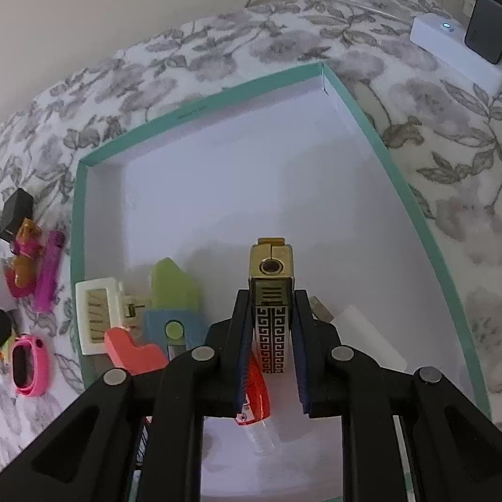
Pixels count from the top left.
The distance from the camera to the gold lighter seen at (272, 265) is 11 centimeters.
